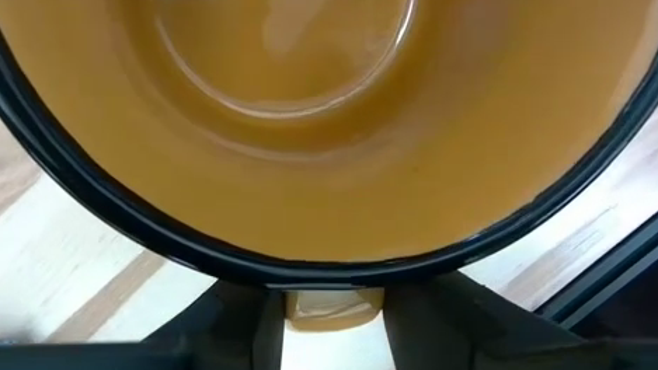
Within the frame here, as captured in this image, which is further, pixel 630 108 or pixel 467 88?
pixel 467 88

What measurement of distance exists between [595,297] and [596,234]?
3.4 cm

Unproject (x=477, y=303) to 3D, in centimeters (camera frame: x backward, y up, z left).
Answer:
(-7.1, -1.8, -2.2)

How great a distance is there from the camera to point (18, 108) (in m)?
0.06

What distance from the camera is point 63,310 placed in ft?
0.54

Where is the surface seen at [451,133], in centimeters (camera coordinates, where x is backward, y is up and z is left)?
(-10.7, 1.2, -2.8)

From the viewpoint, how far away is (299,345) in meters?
0.19

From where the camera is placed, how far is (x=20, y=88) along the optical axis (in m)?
0.06

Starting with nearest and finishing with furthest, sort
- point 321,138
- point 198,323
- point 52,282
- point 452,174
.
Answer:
point 198,323 → point 452,174 → point 321,138 → point 52,282

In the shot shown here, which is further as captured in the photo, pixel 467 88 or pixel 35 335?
pixel 35 335

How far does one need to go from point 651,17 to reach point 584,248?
0.15m

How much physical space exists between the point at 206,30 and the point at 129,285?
99 millimetres

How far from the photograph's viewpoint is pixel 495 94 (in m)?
0.10

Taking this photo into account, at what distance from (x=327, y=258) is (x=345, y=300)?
0.01 meters

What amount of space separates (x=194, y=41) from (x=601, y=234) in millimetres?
185

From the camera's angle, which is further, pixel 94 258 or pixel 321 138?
pixel 94 258

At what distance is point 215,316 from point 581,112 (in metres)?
0.07

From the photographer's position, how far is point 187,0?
13.2cm

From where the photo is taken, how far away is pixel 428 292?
0.252 feet

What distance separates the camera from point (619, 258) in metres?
0.21

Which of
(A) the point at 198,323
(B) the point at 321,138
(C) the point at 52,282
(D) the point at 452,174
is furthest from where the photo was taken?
(C) the point at 52,282

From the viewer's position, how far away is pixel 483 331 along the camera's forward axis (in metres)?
0.06

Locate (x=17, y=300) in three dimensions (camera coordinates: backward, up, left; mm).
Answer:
(-160, -43, 116)
